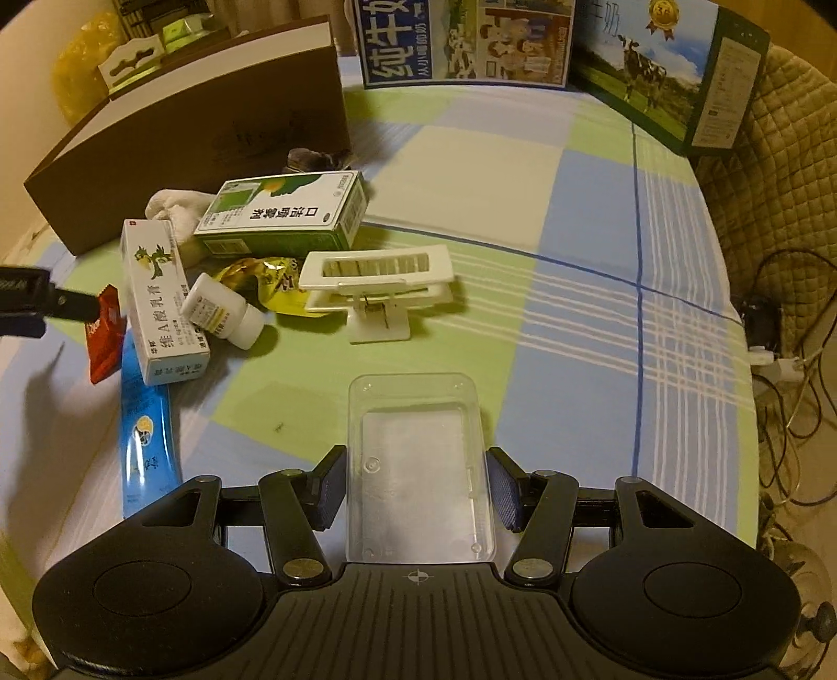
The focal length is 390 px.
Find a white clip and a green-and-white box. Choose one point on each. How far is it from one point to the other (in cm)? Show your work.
White clip: at (376, 286), depth: about 20.7 cm
Green-and-white box: at (297, 213), depth: about 22.6 cm
Gap in the image plane: about 7.5 cm
Depth gap = 22.6 - 20.7 = 1.9 cm
Total distance = sqrt(gap in the image plane^2 + depth gap^2) = sqrt(7.5^2 + 1.9^2) = 7.7 cm
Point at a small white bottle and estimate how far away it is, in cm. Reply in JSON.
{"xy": [213, 308], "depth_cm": 19.4}
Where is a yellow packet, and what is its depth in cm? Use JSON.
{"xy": [277, 274], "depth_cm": 23.2}
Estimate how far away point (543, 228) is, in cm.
26.7
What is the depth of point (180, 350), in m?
0.19
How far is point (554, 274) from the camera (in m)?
0.24
